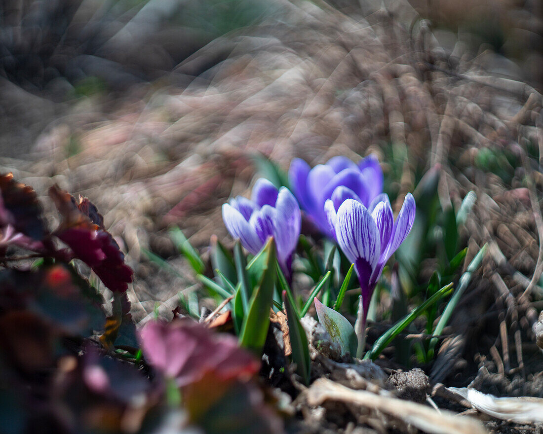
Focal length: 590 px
### From end to end, how long is the narrow green leaf at [456, 297]?
2.4 inches

### quick check: the small stone at [410, 384] or the narrow green leaf at [456, 297] closer to cam?
the small stone

### how wide would u say the crocus flower at [369, 236] is
1.2 inches

### Can you estimate how long the striped crocus petal at [286, 226] is?
1.5 inches

### What would you say the width of the small stone at [410, 384] is?
0.5 inches

### Find the depth of the striped crocus petal at [286, 226].
10.5 inches

